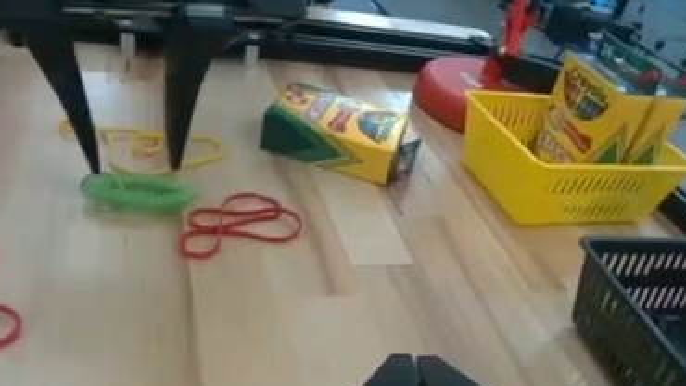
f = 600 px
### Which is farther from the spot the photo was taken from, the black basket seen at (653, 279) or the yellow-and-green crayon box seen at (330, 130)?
The yellow-and-green crayon box sits farther back.

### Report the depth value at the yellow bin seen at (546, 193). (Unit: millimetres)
About 413 millimetres.

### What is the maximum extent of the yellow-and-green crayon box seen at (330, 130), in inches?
Roughly 4.6 inches at its longest.

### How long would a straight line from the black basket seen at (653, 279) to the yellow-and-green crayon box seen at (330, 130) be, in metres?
About 0.234 metres apart.

